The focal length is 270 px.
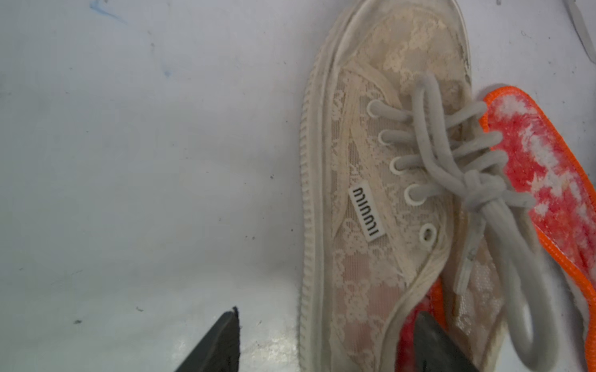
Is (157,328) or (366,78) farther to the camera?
(157,328)

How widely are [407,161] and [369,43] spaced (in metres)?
0.063

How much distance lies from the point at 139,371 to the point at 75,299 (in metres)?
0.049

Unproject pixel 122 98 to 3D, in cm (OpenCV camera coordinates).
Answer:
(-9.8, -4.7, 15.7)

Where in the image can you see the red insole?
(407, 339)

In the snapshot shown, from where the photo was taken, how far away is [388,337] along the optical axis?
0.414 ft

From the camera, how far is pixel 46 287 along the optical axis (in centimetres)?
15.0

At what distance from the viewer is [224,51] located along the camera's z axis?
16.6 cm

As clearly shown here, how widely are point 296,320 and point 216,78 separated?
0.145 metres

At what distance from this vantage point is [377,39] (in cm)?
13.6

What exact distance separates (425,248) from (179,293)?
13.3 centimetres

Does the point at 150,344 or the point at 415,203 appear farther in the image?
the point at 150,344

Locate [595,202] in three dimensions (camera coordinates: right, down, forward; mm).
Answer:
(230, 12, 193)

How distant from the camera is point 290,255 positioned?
0.551 feet

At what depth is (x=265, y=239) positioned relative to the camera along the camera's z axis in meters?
0.166

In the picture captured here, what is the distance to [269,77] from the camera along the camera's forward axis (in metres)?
0.170

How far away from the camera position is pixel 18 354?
148 mm
